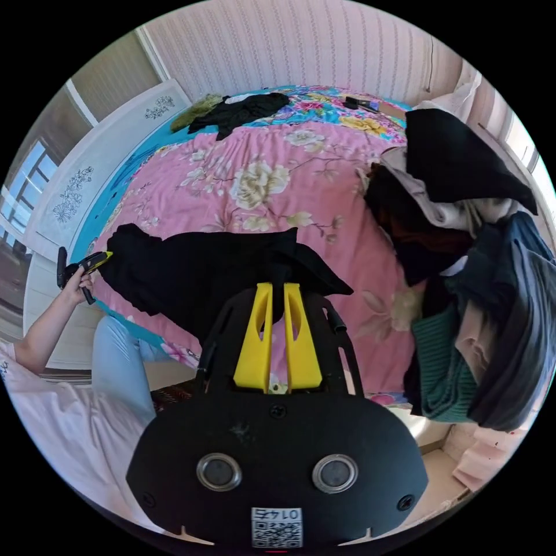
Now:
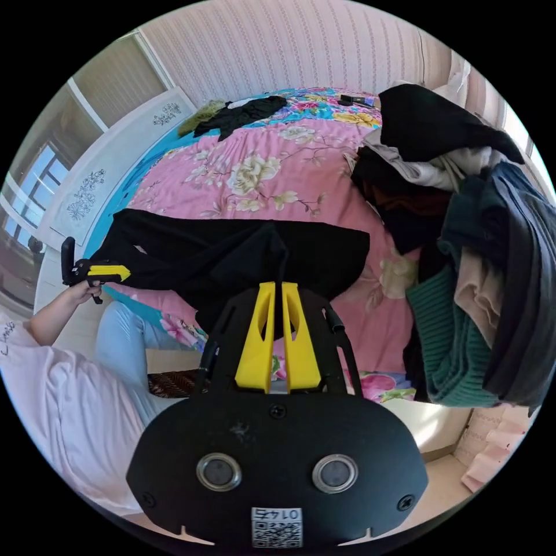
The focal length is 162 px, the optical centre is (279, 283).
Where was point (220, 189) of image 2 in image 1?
[222, 198]
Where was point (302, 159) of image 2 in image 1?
[313, 171]
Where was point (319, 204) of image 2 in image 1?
[335, 229]
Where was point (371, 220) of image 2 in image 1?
[384, 249]
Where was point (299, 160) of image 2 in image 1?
[310, 172]
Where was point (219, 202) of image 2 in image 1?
[221, 215]
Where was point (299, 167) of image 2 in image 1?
[311, 180]
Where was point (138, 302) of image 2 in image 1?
[135, 324]
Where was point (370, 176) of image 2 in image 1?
[390, 208]
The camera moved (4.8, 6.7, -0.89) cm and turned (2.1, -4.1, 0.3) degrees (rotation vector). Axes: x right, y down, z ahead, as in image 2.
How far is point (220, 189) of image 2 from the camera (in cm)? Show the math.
In image 1: (222, 198)
Lens distortion: too large to triangulate
Depth ≈ 42.0 cm
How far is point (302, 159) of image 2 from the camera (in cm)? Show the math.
In image 1: (313, 171)
Lens distortion: too large to triangulate
Depth ≈ 37.2 cm
